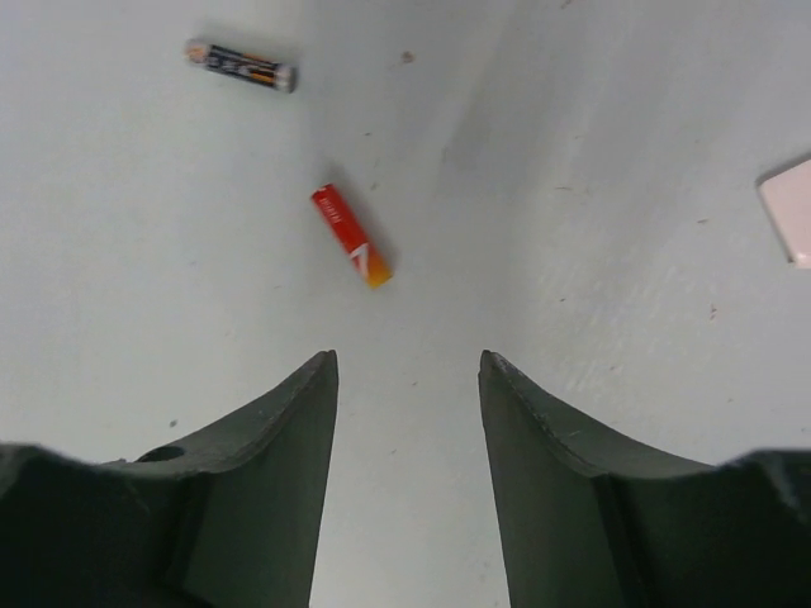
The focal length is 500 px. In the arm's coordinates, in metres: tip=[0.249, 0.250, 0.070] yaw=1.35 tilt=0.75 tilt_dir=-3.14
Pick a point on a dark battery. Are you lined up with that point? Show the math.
Dark battery: pixel (274, 75)
Spot straight below the gripper: (433, 329)
Offset right in the image ≈ -0.056 m
Offset up in the image ≈ 0.095 m
Image right, in the arm's axes = (cos(yaw), sin(yaw)) = (cos(1.35), sin(1.35)) = (0.219, 0.976)
Image up, in the arm's axes = (-sin(yaw), cos(yaw)) = (-0.976, 0.219)
Move = offset right * image right + offset up * image up = -0.056 * (0.219, 0.976) + 0.095 * (-0.976, 0.219) = (-0.105, -0.034) m
Target = tip + move = (0.249, 0.250) + (-0.105, -0.034) = (0.144, 0.216) m
Length of the move = sqrt((-0.105)^2 + (-0.034)^2) = 0.110 m
Lined up (within 0.02 m)? 0.110 >= 0.02, so no
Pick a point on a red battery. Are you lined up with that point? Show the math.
Red battery: pixel (327, 199)
Spot straight below the gripper: (433, 329)
Offset right in the image ≈ -0.038 m
Offset up in the image ≈ 0.051 m
Image right, in the arm's axes = (cos(yaw), sin(yaw)) = (cos(1.35), sin(1.35)) = (0.219, 0.976)
Image up, in the arm's axes = (-sin(yaw), cos(yaw)) = (-0.976, 0.219)
Move = offset right * image right + offset up * image up = -0.038 * (0.219, 0.976) + 0.051 * (-0.976, 0.219) = (-0.058, -0.026) m
Target = tip + move = (0.249, 0.250) + (-0.058, -0.026) = (0.191, 0.224) m
Length of the move = sqrt((-0.058)^2 + (-0.026)^2) = 0.064 m
Lined up (within 0.02 m)? 0.064 >= 0.02, so no
